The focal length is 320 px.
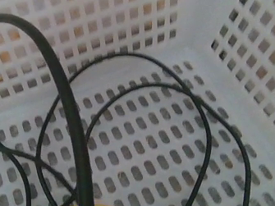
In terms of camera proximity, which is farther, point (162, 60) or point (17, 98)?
point (162, 60)

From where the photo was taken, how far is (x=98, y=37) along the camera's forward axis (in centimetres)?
23.5

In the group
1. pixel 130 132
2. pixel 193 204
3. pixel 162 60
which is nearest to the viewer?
pixel 193 204

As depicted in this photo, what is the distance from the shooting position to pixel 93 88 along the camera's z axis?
0.240 m

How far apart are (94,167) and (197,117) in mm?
81

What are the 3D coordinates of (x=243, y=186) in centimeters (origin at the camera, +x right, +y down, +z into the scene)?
(6.5, 5.2, 21.0)

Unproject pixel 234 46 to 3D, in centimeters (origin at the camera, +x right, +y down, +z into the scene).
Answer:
(6.8, -4.0, 23.8)

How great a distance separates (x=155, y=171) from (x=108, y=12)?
0.371ft

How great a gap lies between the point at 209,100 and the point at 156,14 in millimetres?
75

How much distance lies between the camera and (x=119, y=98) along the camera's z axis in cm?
23.7

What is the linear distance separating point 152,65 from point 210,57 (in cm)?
4.5

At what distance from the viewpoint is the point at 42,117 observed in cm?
22.5

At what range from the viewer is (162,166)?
0.213 m

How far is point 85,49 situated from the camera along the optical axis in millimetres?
240

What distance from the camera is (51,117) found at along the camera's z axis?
0.225 m

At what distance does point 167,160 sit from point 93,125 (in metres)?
0.055

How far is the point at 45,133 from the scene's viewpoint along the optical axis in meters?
0.218

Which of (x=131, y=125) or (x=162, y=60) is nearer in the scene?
(x=131, y=125)

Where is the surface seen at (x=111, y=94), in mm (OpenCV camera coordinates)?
(-19, -7, 239)

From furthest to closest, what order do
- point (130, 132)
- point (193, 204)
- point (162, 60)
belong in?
point (162, 60) → point (130, 132) → point (193, 204)

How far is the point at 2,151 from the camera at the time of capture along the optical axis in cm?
20.5

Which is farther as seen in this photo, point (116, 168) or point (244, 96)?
point (244, 96)

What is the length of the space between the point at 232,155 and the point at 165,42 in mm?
101
